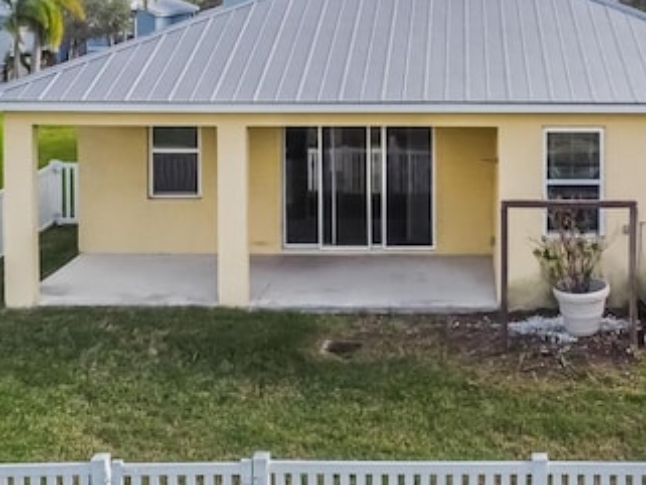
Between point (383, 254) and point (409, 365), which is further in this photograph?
point (383, 254)

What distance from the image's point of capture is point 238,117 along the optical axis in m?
14.3

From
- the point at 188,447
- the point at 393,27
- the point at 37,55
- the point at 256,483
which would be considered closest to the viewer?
the point at 256,483

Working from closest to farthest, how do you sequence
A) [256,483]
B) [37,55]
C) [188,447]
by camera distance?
[256,483] → [188,447] → [37,55]

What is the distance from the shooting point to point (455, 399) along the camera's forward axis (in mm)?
11154

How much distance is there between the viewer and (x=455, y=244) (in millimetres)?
17231

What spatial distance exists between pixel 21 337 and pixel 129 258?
4.06 metres

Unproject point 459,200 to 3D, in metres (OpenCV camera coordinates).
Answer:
(1.94, -0.60, 17.13)

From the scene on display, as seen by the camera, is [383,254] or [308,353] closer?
[308,353]

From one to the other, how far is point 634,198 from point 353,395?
15.7ft

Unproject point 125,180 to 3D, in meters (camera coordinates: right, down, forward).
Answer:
(-2.83, -0.91, 17.87)

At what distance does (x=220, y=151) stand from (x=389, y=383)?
164 inches

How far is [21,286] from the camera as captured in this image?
1481 centimetres

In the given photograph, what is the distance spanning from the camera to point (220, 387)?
1170 cm

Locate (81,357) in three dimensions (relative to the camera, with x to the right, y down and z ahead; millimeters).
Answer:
(-2472, 1179, 12839)

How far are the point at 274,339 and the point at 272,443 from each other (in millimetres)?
3009

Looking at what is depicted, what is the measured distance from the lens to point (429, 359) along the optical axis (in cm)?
1234

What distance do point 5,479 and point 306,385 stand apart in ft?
14.5

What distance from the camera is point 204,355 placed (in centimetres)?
1273

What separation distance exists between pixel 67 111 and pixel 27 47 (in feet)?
130

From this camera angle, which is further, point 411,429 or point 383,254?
point 383,254

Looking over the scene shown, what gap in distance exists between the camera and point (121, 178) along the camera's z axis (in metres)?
17.9

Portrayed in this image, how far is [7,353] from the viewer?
13.1m
